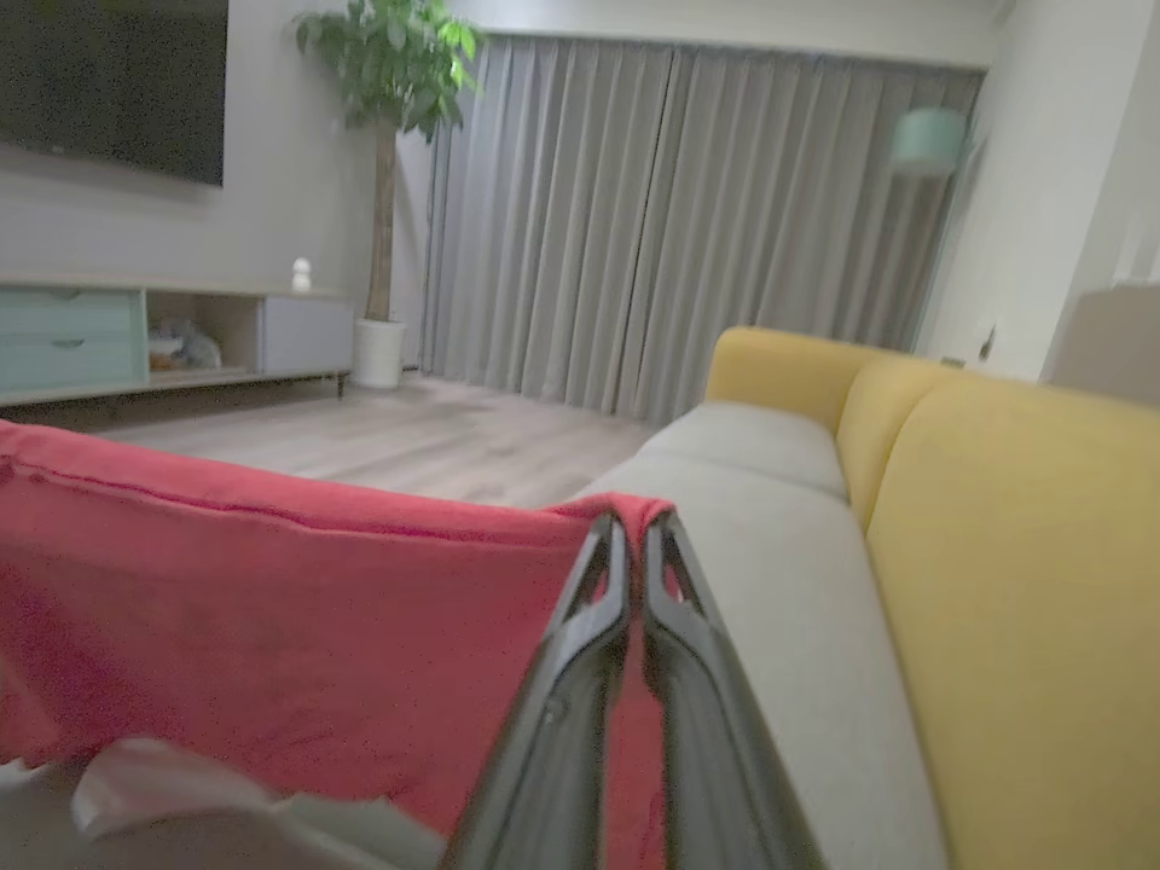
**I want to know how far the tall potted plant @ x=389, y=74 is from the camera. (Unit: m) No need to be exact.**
2.7 meters.

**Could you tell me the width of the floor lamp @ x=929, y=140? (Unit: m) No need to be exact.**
0.3 meters.

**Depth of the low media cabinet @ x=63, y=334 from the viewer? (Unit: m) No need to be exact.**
1.8 meters.

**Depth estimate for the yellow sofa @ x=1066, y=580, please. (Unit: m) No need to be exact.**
0.5 meters.

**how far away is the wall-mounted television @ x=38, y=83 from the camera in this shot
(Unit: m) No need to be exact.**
1.7 meters.

